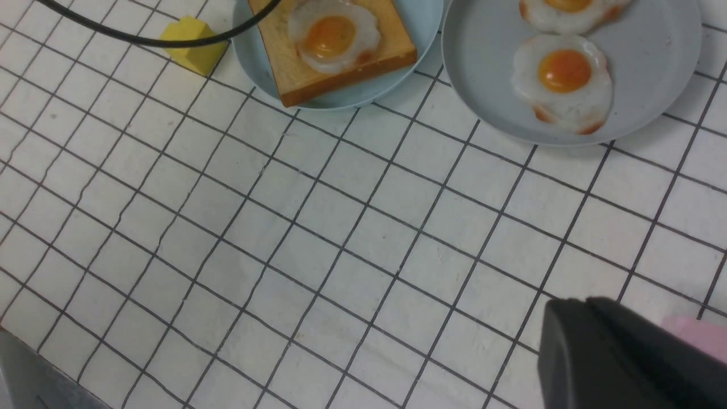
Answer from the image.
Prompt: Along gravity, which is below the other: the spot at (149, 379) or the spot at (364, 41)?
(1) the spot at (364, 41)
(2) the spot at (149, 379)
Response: (2) the spot at (149, 379)

